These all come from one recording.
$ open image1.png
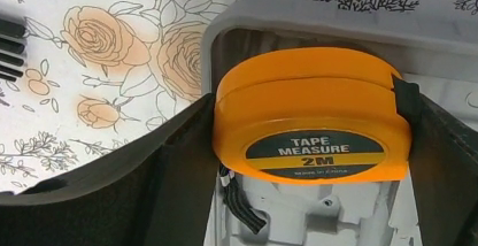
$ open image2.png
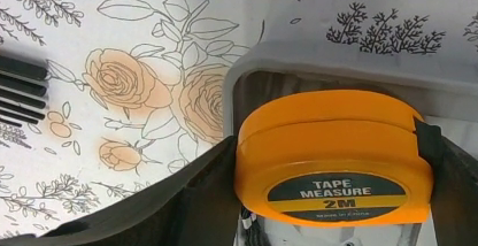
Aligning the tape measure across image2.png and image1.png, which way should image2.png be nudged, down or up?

up

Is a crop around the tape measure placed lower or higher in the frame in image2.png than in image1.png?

lower

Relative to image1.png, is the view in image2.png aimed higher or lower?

higher

